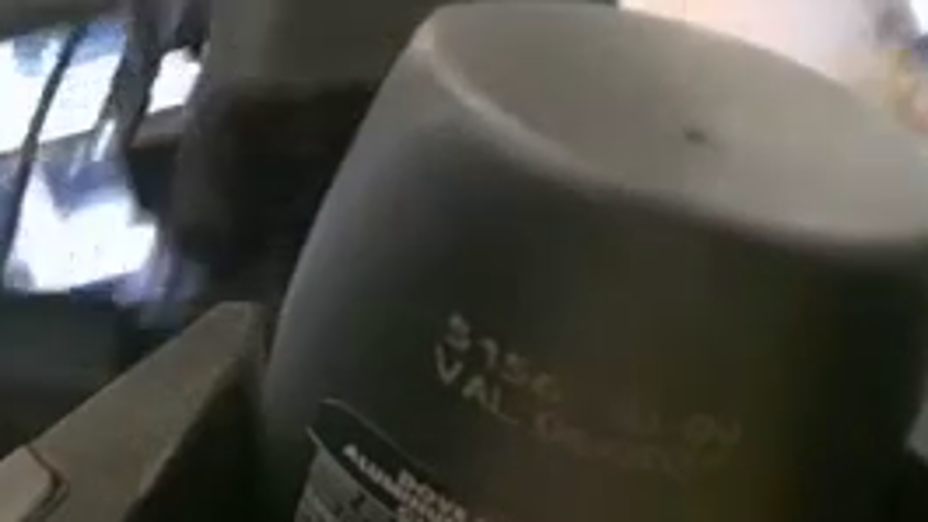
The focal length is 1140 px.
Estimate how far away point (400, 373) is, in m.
0.071
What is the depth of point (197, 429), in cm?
7.8
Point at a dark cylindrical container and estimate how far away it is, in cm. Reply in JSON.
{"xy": [621, 289], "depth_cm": 6.5}
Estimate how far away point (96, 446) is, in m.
0.073
